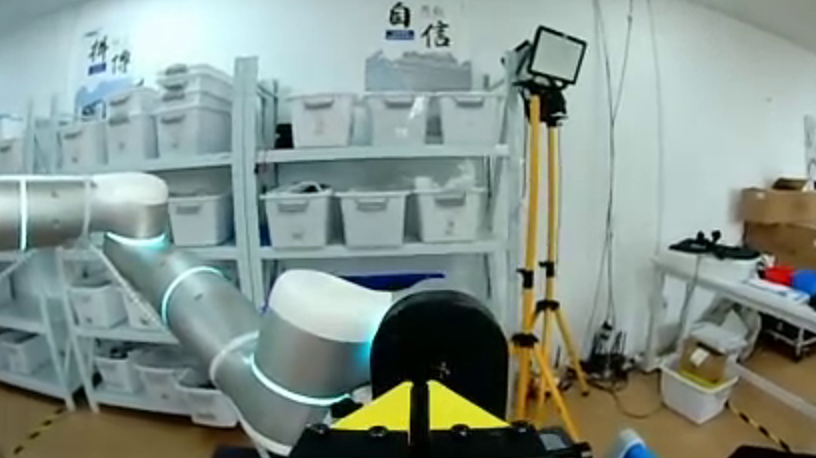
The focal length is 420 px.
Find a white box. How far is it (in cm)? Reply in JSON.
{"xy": [371, 215], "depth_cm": 169.8}
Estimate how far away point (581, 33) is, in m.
2.317
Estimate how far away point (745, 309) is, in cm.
236.9
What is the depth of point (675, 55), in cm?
241.9
